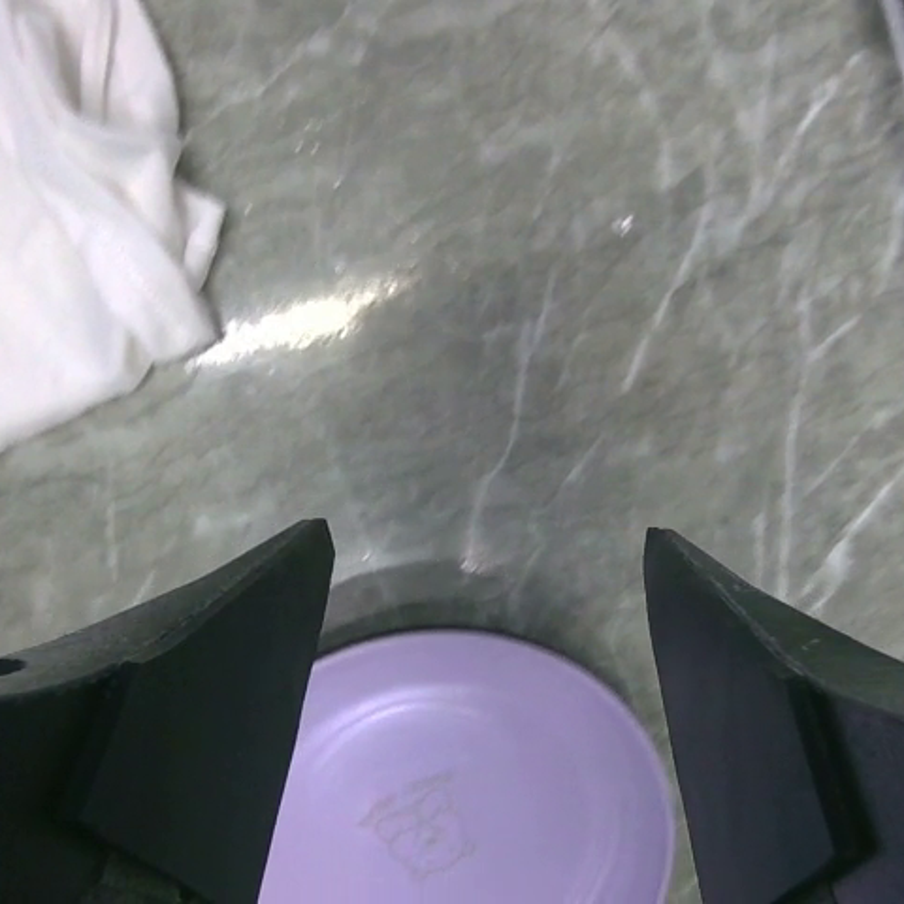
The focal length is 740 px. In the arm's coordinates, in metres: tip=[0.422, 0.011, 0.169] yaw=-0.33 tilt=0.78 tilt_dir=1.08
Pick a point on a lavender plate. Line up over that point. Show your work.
Lavender plate: pixel (483, 773)
Spot straight below the gripper: (442, 458)
Error right in the picture ≈ 0.017 m
Error up in the picture ≈ -0.136 m
Picture right, in the arm's axes = (cos(yaw), sin(yaw)) = (cos(-0.33), sin(-0.33)) = (0.946, -0.324)
Picture up, in the arm's axes = (-sin(yaw), cos(yaw)) = (0.324, 0.946)
Move = error right × picture right + error up × picture up = 0.017 × (0.946, -0.324) + (-0.136) × (0.324, 0.946) = (-0.028, -0.134) m
New position = tip + move = (0.422, 0.011) + (-0.028, -0.134) = (0.394, -0.123) m
Distance to move = √((-0.028)² + (-0.134)²) = 0.137 m
Lined up to begin with (within 0.02 m)? 0.137 ≥ 0.02, so no
